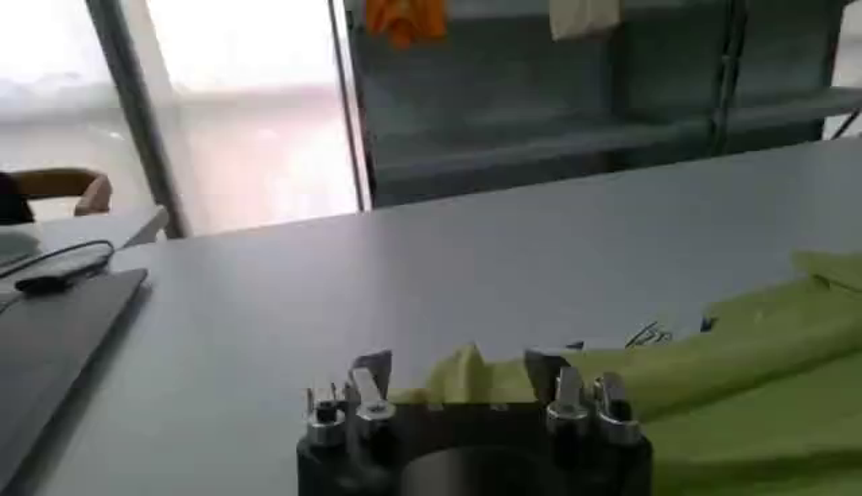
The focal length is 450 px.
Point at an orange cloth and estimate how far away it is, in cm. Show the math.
Position in the image: (402, 24)
Opposite edges: (367, 24), (445, 24)
Apparent size = 445 - 367 = 78 px
Actual size: about 17.9 cm
Distance from the camera = focal length * actual size / apparent size = 450 * 17.9 / 78 = 103.3 cm
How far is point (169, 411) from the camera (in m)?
0.27
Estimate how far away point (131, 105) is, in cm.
146.5
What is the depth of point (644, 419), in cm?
23.0
